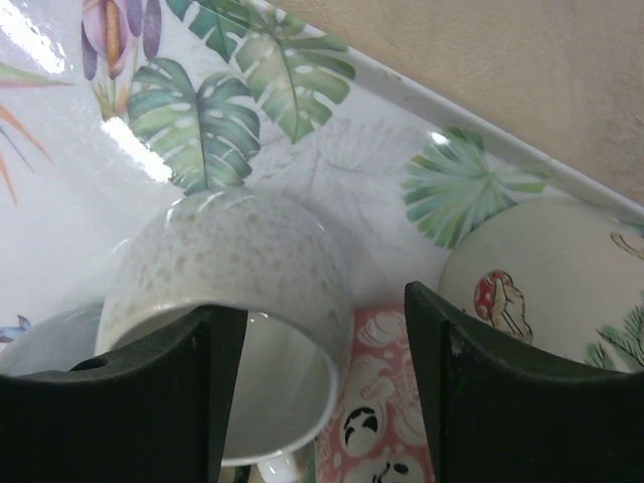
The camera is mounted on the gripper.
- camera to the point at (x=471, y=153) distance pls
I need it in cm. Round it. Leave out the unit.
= 19
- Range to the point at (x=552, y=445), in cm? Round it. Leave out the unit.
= 6
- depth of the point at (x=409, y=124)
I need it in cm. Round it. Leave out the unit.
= 18
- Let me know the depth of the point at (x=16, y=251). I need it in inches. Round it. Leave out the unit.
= 8
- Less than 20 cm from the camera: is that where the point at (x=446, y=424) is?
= Yep.
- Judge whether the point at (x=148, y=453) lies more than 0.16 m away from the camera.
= Nope.
